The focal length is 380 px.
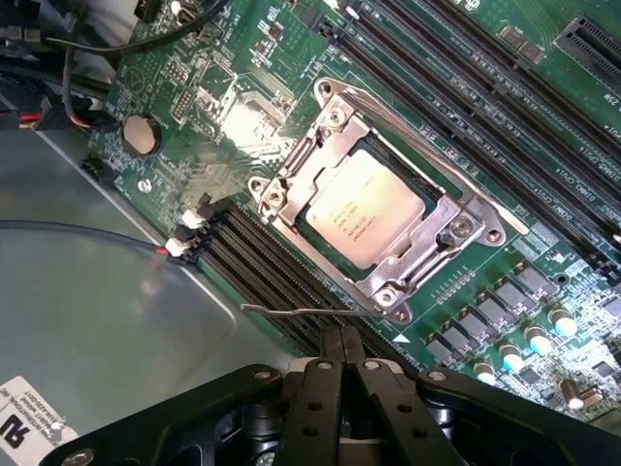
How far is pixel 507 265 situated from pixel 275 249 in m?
0.108

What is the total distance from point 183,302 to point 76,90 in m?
0.137

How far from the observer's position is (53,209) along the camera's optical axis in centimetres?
18.9

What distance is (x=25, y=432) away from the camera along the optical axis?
12.0cm

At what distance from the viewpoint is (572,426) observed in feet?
0.261

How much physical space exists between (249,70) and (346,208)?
7.8 centimetres

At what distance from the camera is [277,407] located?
0.329 ft

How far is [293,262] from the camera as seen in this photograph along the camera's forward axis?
7.69 inches

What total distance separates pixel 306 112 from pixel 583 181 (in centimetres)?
11.4

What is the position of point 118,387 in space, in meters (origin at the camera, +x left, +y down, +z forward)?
(0.075, 0.059, 0.148)

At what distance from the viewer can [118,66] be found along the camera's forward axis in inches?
7.81

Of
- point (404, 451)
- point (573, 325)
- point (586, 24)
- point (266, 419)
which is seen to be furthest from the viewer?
point (573, 325)

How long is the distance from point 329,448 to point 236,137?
151 millimetres

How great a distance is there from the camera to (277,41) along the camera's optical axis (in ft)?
0.548

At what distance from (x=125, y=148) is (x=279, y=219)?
0.095 metres

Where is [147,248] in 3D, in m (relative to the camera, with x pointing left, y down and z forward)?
(0.089, 0.006, 0.207)

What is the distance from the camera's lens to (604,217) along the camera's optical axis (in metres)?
0.141

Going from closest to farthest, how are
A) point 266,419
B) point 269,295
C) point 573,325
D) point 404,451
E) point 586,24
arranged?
point 404,451
point 266,419
point 586,24
point 573,325
point 269,295

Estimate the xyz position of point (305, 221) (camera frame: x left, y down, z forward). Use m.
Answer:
(0.002, -0.007, 0.183)

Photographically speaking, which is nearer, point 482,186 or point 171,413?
point 171,413

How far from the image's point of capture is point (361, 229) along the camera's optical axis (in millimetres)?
171

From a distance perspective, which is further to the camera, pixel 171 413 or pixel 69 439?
pixel 69 439

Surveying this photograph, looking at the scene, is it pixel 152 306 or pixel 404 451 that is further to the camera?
pixel 152 306
